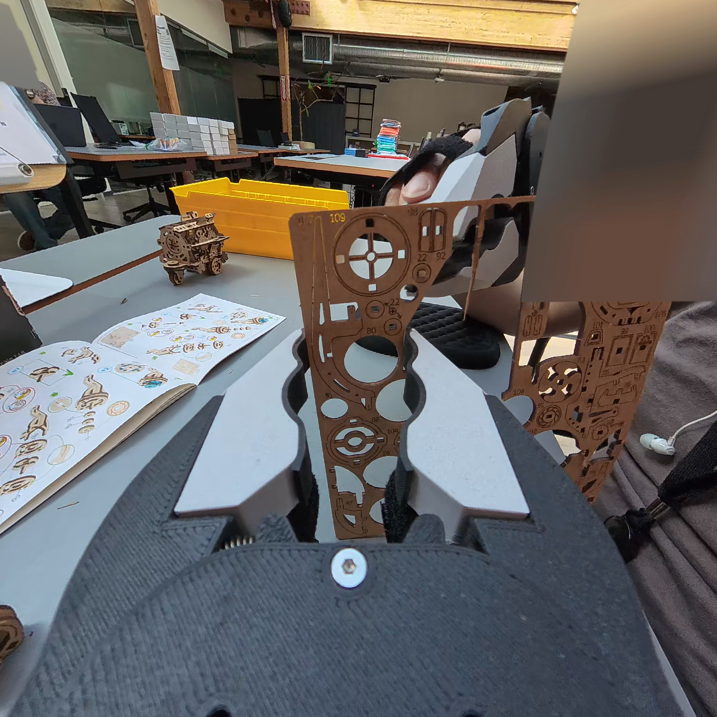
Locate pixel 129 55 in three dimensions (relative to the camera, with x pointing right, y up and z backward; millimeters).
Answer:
(-3421, 4527, -4499)

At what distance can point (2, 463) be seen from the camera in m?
0.198

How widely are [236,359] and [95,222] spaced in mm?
3560

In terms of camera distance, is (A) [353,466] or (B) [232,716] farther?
(A) [353,466]

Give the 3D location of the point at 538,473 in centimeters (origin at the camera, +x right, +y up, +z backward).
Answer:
(4.1, -2.6, -6.9)

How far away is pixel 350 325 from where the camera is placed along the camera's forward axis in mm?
125

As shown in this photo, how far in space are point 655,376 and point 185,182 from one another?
3.708 metres

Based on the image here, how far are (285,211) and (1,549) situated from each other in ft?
1.676

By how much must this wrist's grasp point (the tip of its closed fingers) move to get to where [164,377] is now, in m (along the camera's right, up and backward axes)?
(-0.172, -0.031, -0.115)

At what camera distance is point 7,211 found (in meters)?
3.230

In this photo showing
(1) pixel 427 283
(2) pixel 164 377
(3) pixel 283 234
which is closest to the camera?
(1) pixel 427 283

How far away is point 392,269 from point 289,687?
0.364 feet

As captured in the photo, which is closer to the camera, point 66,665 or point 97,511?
point 66,665

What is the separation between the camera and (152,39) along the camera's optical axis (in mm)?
3326

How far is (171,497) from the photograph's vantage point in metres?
0.065

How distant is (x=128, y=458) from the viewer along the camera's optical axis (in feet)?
0.711

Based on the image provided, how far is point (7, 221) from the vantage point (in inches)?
118.66

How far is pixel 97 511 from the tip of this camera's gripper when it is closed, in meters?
0.196

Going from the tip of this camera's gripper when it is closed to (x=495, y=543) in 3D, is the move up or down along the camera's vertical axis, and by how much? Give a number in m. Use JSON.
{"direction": "down", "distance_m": 0.049}

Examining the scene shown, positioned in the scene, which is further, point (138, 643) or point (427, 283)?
point (427, 283)

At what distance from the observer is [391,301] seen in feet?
0.400

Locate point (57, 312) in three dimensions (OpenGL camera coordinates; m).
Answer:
(-0.362, 0.056, -0.361)

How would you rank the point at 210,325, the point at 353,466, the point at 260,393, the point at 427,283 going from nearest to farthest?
the point at 260,393 < the point at 427,283 < the point at 353,466 < the point at 210,325

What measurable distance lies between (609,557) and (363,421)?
103 millimetres

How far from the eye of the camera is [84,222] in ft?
6.597

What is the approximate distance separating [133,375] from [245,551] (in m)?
0.275

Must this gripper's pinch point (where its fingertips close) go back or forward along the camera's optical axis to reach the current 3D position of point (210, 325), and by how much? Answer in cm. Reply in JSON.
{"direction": "forward", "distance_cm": 20.7}
